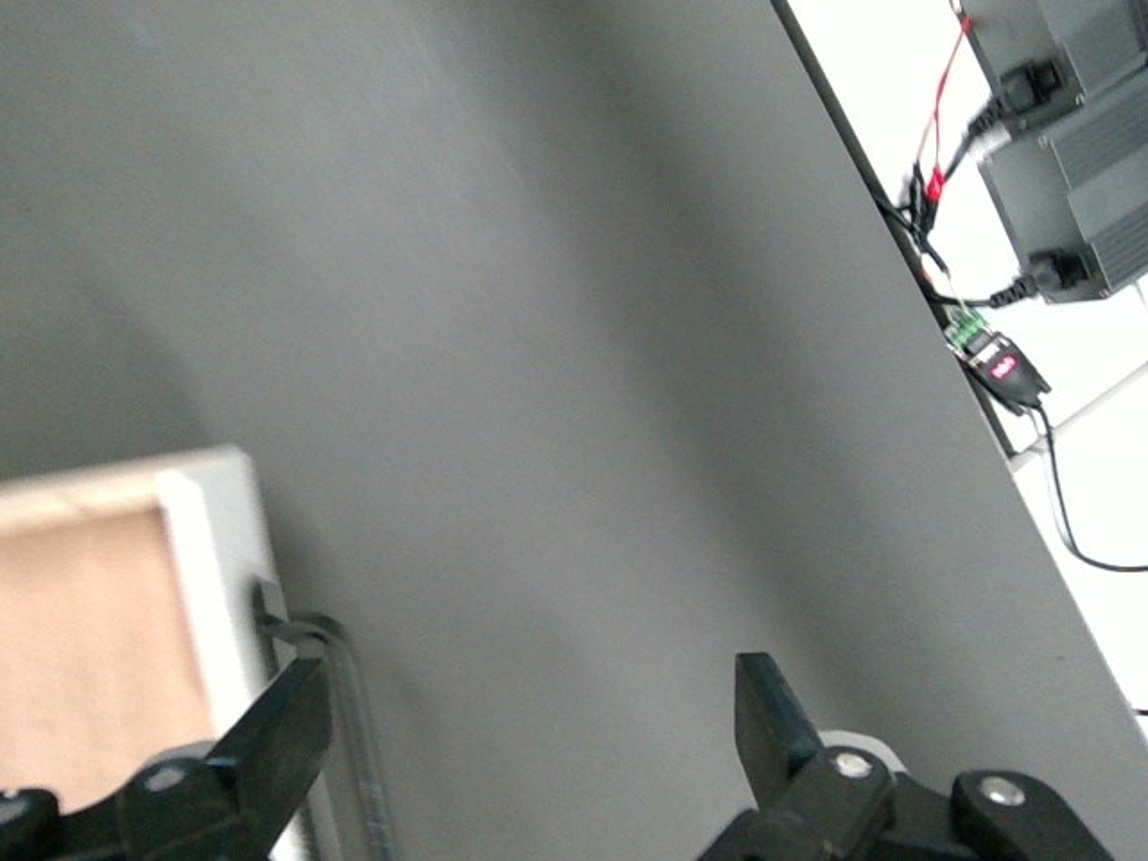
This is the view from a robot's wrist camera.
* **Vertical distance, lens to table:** 0.447 m
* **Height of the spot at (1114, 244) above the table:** 0.019 m
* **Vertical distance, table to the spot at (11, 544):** 0.113 m
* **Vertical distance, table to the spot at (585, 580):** 0.000 m
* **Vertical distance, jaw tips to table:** 0.292 m
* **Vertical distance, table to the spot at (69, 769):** 0.116 m
